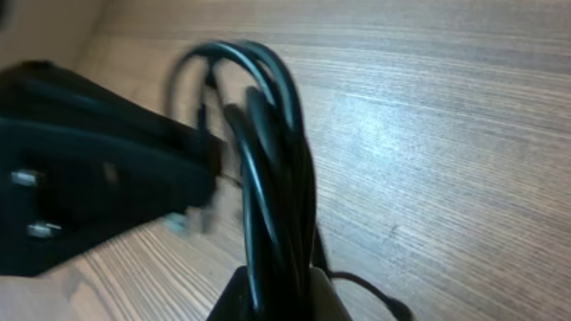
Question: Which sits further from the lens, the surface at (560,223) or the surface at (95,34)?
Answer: The surface at (95,34)

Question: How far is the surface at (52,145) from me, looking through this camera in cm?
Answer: 14.1 centimeters

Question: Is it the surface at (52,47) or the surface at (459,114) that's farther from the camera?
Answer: The surface at (52,47)

